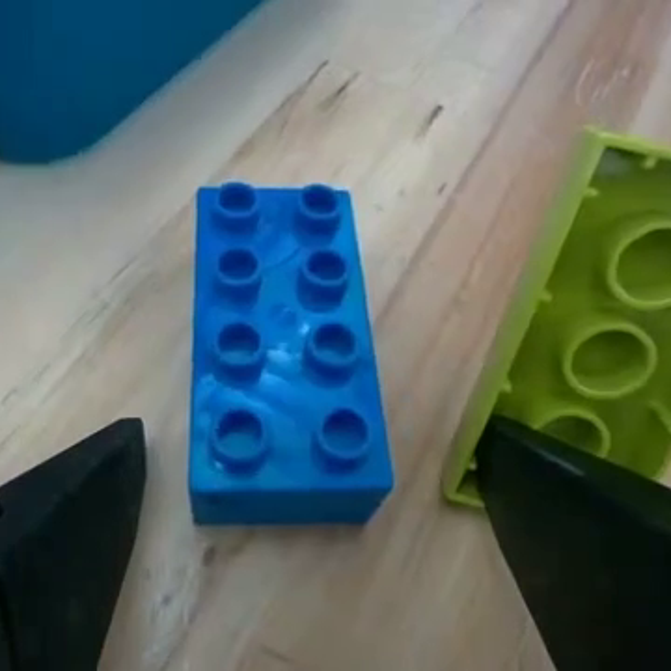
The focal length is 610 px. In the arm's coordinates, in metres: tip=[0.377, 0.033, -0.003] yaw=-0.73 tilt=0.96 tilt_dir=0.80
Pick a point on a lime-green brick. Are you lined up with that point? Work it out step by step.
Lime-green brick: pixel (617, 297)
Spot straight below the gripper: (320, 446)
Error right in the picture ≈ 0.042 m
Error up in the picture ≈ 0.009 m
Picture right, in the arm's axes = (cos(yaw), sin(yaw)) = (cos(-0.73), sin(-0.73)) = (0.745, -0.667)
Picture up, in the arm's axes = (-sin(yaw), cos(yaw)) = (0.667, 0.745)
Move = error right × picture right + error up × picture up = 0.042 × (0.745, -0.667) + 0.009 × (0.667, 0.745) = (0.037, -0.021) m
New position = tip + move = (0.377, 0.033) + (0.037, -0.021) = (0.414, 0.012) m
Length of the move = √(0.037² + (-0.021)²) = 0.043 m
Lined up (within 0.02 m)? 0.043 ≥ 0.02, so no
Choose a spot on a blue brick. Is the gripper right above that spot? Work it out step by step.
Blue brick: pixel (286, 345)
Spot straight below the gripper: (320, 446)
Error right in the picture ≈ -0.007 m
Error up in the picture ≈ 0.011 m
Picture right, in the arm's axes = (cos(yaw), sin(yaw)) = (cos(-0.73), sin(-0.73)) = (0.745, -0.667)
Picture up, in the arm's axes = (-sin(yaw), cos(yaw)) = (0.667, 0.745)
Move = error right × picture right + error up × picture up = -0.007 × (0.745, -0.667) + 0.011 × (0.667, 0.745) = (0.002, 0.013) m
New position = tip + move = (0.377, 0.033) + (0.002, 0.013) = (0.379, 0.046) m
Length of the move = √(0.002² + 0.013²) = 0.013 m
Lined up (within 0.02 m)? 0.013 < 0.02, so yes
